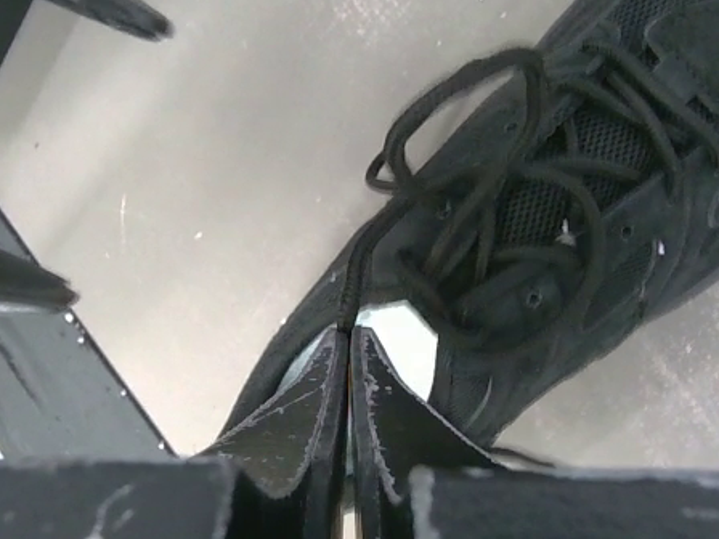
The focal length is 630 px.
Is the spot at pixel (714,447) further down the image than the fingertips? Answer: yes
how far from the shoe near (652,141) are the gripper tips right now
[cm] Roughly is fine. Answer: 10
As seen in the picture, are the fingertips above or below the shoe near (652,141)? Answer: below
